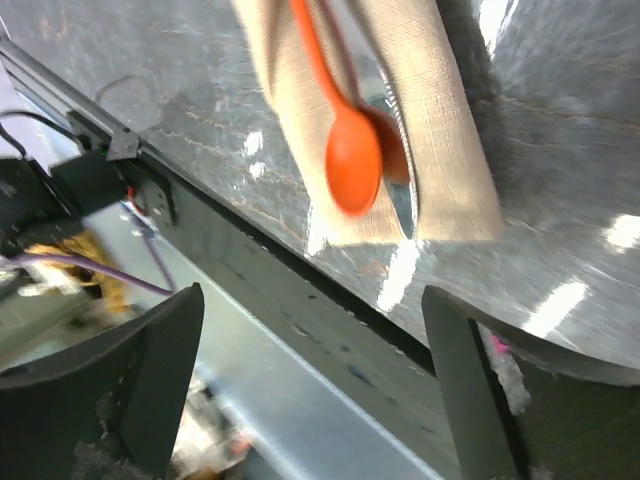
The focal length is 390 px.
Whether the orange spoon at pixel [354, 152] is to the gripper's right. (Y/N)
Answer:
Y
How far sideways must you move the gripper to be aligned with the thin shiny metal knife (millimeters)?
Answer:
Roughly 25mm to the right.
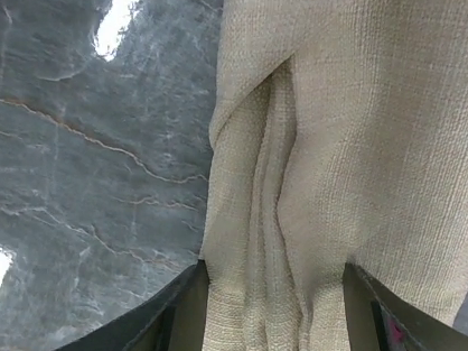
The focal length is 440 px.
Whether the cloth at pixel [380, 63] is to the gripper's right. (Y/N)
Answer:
Y
